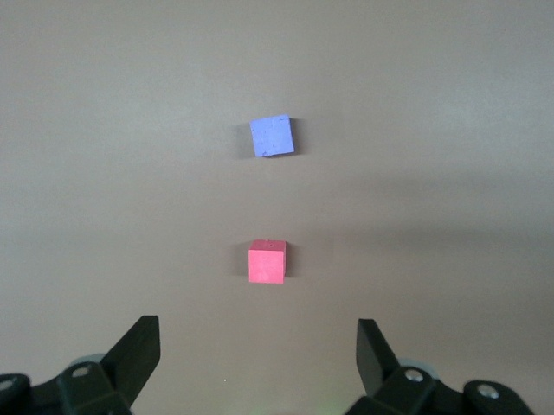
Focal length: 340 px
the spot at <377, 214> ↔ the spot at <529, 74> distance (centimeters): 33.0
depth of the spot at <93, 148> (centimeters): 61.1
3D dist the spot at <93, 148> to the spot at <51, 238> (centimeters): 20.2
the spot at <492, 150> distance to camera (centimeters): 56.7
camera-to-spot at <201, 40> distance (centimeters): 56.5
